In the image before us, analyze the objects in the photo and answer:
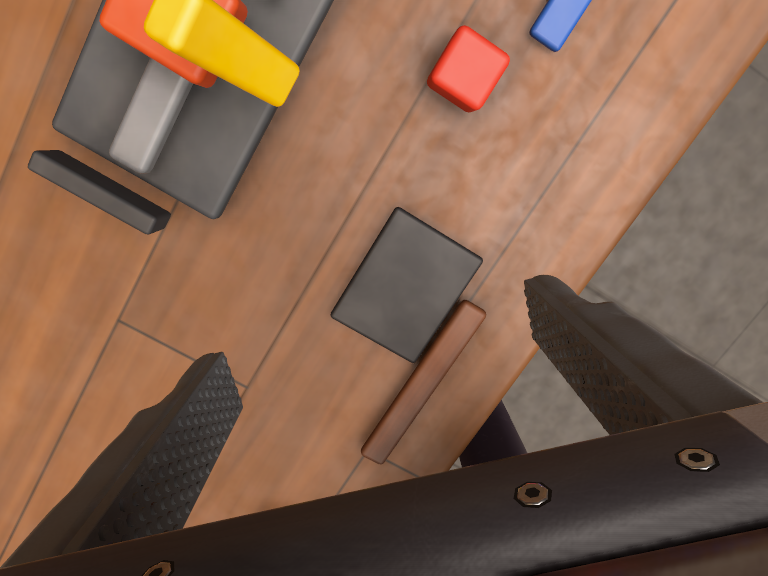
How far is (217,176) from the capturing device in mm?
392

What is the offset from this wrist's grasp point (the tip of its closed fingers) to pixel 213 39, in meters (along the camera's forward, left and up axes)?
(0.043, 0.075, 0.133)

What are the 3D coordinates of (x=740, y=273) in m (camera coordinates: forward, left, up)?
(1.260, -0.891, 0.036)

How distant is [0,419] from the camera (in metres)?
0.477

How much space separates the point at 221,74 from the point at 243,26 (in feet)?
0.081

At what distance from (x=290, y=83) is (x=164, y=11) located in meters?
0.093

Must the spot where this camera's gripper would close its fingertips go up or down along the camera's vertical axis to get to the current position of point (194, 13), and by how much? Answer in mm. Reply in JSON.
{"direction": "up", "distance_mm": 136}

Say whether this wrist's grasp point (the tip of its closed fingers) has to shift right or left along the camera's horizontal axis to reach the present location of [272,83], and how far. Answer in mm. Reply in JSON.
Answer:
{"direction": "left", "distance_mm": 61}

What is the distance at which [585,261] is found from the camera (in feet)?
1.452

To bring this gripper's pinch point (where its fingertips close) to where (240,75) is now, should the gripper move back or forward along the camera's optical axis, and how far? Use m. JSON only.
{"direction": "forward", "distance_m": 0.072}

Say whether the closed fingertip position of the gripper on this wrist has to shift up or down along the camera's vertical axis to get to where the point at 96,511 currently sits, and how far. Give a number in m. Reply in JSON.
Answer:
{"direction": "down", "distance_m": 0.025}

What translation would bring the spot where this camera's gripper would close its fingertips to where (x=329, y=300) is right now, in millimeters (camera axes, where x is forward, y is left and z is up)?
(265, 47, 10)

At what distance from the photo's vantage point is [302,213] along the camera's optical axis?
1.403ft

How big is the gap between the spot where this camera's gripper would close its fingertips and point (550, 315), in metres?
0.063

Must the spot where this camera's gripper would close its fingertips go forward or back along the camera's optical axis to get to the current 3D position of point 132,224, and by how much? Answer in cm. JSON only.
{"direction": "forward", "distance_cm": 16.6}

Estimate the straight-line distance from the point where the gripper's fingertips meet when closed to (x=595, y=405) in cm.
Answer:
8.0

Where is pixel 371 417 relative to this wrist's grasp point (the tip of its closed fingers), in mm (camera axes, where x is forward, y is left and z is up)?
(297, 10, -103)

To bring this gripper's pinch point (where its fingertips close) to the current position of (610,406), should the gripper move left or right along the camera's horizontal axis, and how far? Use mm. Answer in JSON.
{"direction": "right", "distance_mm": 55}

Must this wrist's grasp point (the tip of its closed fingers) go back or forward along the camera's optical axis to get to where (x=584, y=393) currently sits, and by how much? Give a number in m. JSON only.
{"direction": "back", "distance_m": 0.049}

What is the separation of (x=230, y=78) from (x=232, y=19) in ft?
0.095
